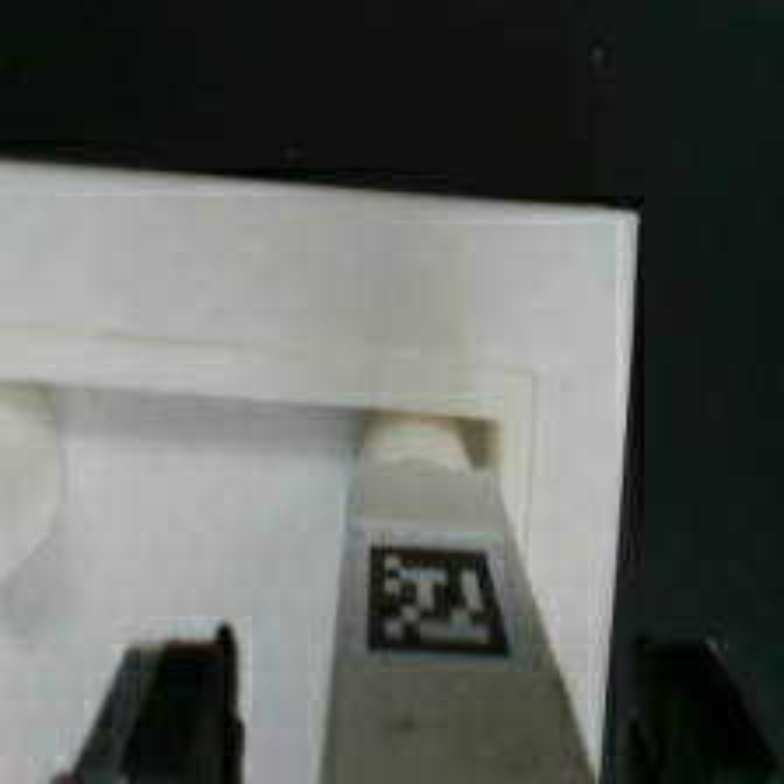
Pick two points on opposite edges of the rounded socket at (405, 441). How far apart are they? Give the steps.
True size: about 2.4 cm
Endpoints: (367, 439), (464, 445)
Size in the image = sqrt((464 - 367)^2 + (445 - 439)^2) = 97 px
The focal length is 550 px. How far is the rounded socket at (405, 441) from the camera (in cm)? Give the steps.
Distance from the camera = focal length * true size / size in the image = 550 * 2.4 / 97 = 13.6 cm
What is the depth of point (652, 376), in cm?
15.1
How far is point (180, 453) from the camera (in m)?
0.15
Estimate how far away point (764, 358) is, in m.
0.15
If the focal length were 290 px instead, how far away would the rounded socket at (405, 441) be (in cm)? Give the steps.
Distance from the camera = focal length * true size / size in the image = 290 * 2.4 / 97 = 7.2 cm
